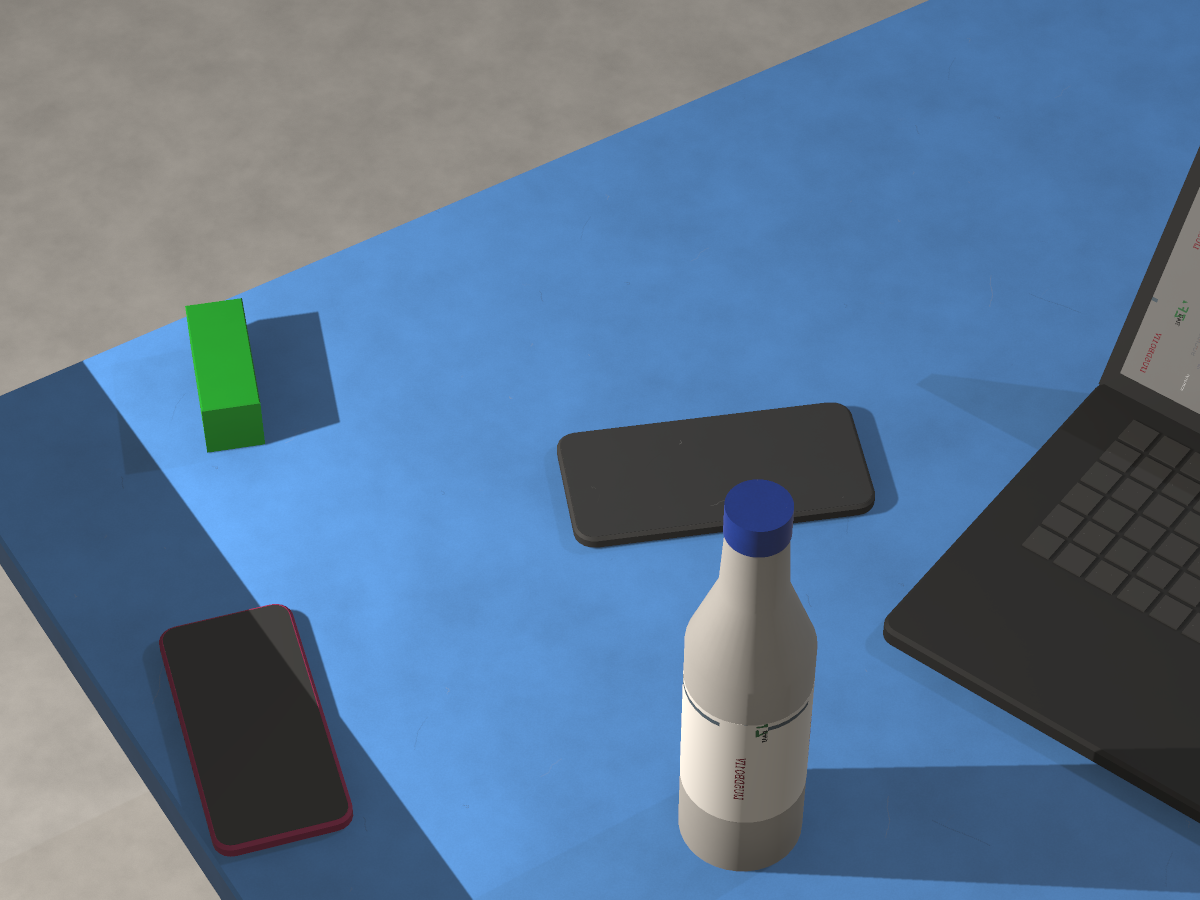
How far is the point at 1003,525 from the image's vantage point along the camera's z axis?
1.612 m

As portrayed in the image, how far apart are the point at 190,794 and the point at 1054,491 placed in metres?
0.476

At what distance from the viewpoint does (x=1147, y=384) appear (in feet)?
5.469

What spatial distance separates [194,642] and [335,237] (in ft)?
4.813

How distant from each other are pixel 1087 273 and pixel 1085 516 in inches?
7.65

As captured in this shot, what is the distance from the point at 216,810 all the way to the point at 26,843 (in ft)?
3.526

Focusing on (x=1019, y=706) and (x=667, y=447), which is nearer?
(x=1019, y=706)

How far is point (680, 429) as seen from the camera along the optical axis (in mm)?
1662

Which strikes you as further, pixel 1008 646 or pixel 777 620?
pixel 1008 646

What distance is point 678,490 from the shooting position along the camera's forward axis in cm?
163.3

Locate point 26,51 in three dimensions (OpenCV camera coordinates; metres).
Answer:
(-0.588, -0.409, 3.182)

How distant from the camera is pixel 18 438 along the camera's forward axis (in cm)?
166.8

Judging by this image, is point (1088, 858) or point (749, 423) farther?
point (749, 423)

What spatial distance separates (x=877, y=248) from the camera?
1.768m

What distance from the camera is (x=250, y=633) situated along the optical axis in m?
1.568

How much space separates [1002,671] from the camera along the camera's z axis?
5.077 ft

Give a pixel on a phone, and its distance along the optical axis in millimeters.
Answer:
[255,730], 1527 millimeters

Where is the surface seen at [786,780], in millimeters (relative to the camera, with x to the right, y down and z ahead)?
(86, 153, 1437)
